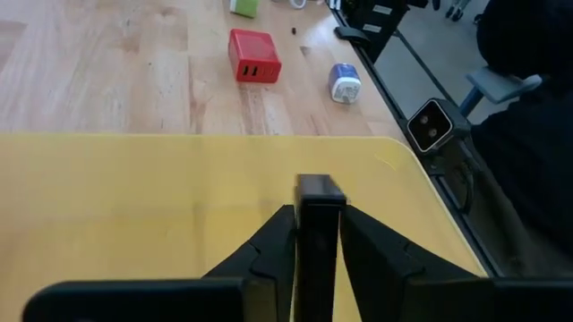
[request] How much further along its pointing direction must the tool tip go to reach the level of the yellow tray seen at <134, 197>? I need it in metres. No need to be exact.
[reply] Approximately 0.06 metres.
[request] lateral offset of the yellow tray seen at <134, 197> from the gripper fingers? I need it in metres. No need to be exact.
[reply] Left: 0.10 metres.
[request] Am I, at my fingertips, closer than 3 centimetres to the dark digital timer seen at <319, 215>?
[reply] Yes.
